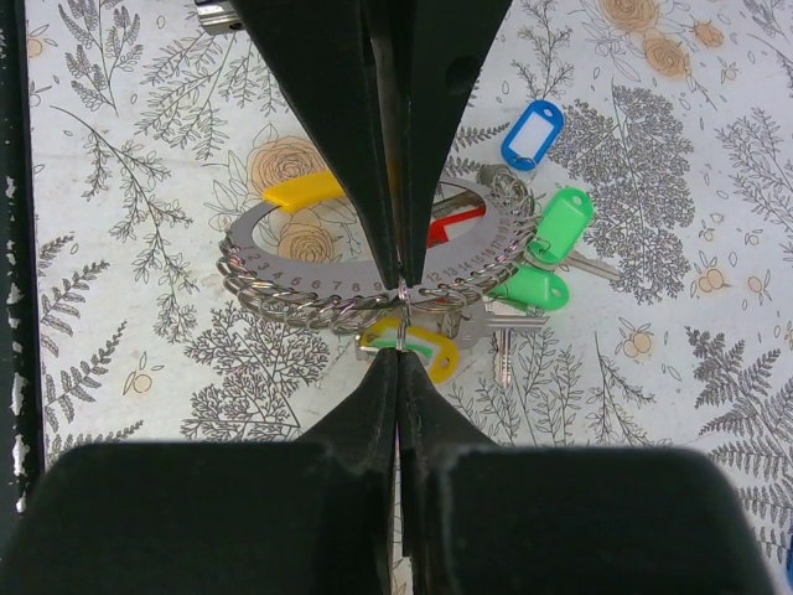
**Turned upside down by a half turn, would the image show the small green-tagged key @ (538, 288) in its right half?**
No.

**Suppose the image is cut in two down the middle and only the right piece is saved. Is the blue-tagged key @ (533, 135) in the saved piece?**
Yes.

**If objects in the photo were listed from top to bottom, which of the blue-tagged key @ (533, 135) or the small green-tagged key @ (538, 288) would come later?**
The small green-tagged key.

**Does a tool sliding straight from the yellow tag @ (293, 195) to the blue-tagged key @ (533, 135) move toward the image's right edge?**
Yes.

**Nudging the small green-tagged key @ (538, 288) so it sits nearer the image's vertical centre line means moving it which way, right or left?**
Left.

